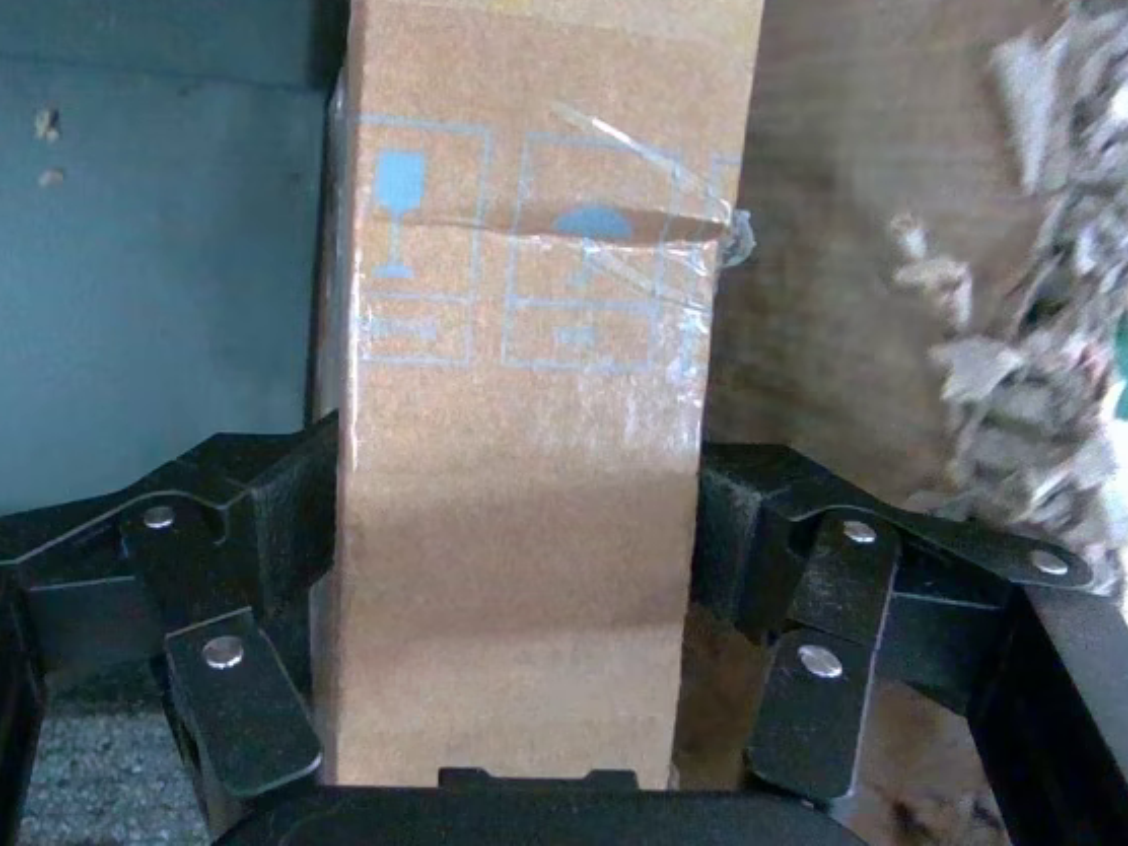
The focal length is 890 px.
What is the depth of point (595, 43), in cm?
11.4
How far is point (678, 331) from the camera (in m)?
0.123
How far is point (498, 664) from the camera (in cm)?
12.8
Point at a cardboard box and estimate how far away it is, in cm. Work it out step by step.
Position in the image: (552, 43)
Edge pixels: (347, 347), (704, 367)
Size in pixels = √((704 − 347)² + (367 − 347)²) = 358 px
True size ≈ 5.0 cm
Distance = focal length × true size / size in pixels = 890 × 5.0 / 358 = 12.4 cm
